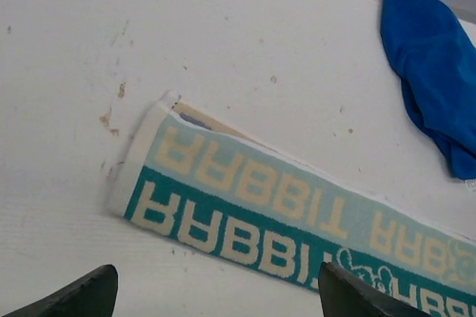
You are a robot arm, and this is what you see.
> If you stood in front of the camera looking at it, would the blue towel at (458,102) be on your left?
Yes.
> Which way should a virtual pan shift the view, right or left, so that the blue towel at (458,102) drifts toward the centre?
Right.
